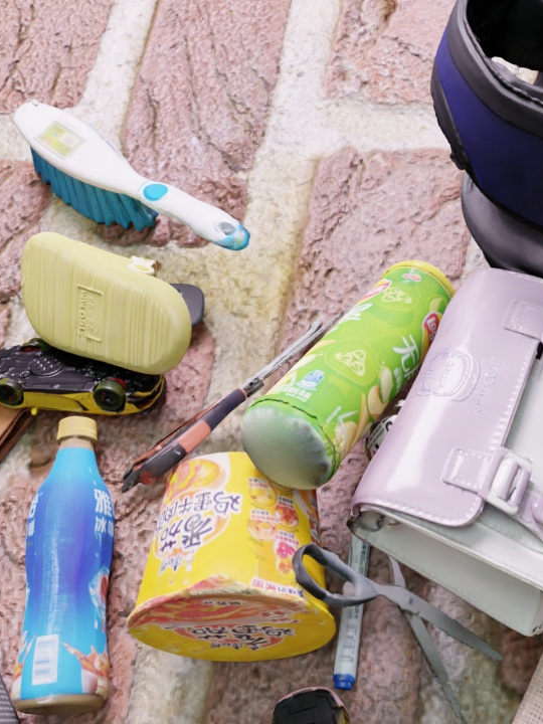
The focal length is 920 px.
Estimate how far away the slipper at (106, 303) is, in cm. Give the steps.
Opposite edges: (22, 280), (191, 332)
Actual span parallel to the image plane ≈ 14.4 cm
Span in pixels = √((191 - 22)² + (332 - 280)²) = 177 px
Distance = focal length × actual span / span in pixels = 920 × 14.4 / 177 = 74.8 cm
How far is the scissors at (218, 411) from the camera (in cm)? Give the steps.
Opposite edges: (123, 491), (319, 320)
Actual span parallel to the image plane ≈ 20.2 cm
Span in pixels = √((319 - 123)² + (491 - 320)²) = 260 px
Distance = focal length × actual span / span in pixels = 920 × 20.2 / 260 = 71.5 cm
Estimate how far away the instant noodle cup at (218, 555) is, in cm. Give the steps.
Opposite edges: (231, 451), (231, 661)
Actual span parallel to the image plane ≈ 14.6 cm
Span in pixels = 661 - 451 = 210 px
Distance = focal length × actual span / span in pixels = 920 × 14.6 / 210 = 64.0 cm
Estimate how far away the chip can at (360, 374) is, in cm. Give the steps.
Opposite edges: (258, 470), (449, 280)
Actual span parallel to the image plane ≈ 19.4 cm
Span in pixels = √((449 - 258)² + (470 - 280)²) = 269 px
Distance = focal length × actual span / span in pixels = 920 × 19.4 / 269 = 66.3 cm
